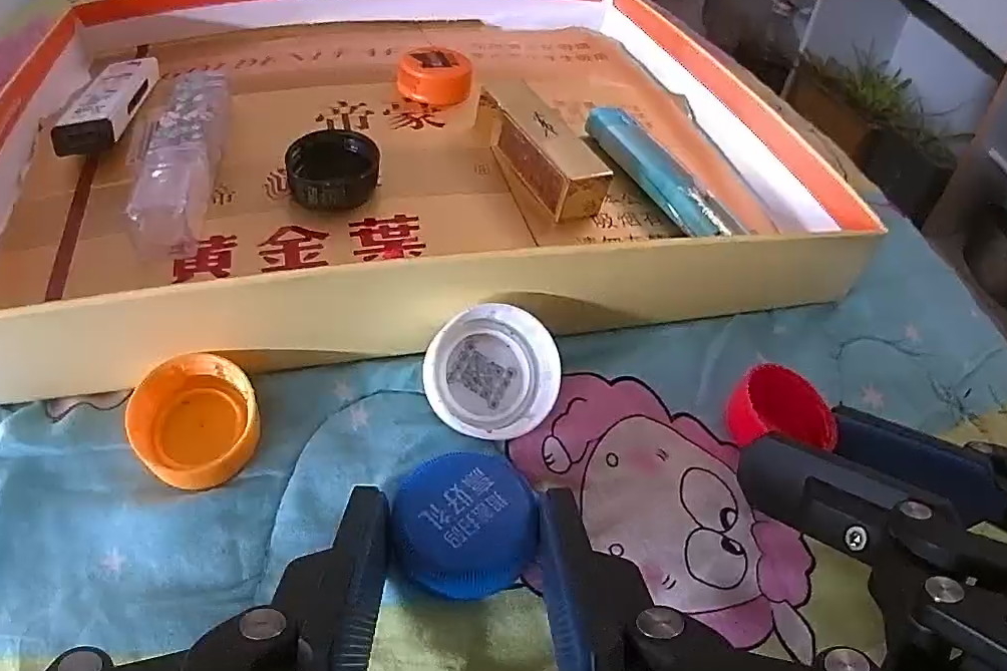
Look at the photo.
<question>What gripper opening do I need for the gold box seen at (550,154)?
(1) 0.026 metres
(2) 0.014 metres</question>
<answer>(1)</answer>
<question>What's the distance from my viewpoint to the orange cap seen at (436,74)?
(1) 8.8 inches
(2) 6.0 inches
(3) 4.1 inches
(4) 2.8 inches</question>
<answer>(1)</answer>
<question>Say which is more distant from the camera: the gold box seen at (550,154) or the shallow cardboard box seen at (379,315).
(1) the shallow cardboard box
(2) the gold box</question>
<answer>(2)</answer>
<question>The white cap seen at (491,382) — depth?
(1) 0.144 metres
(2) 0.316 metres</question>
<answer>(1)</answer>
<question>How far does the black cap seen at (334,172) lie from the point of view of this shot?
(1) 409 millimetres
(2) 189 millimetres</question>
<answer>(2)</answer>
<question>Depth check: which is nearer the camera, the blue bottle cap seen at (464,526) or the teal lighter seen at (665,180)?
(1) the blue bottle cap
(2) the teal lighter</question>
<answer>(1)</answer>
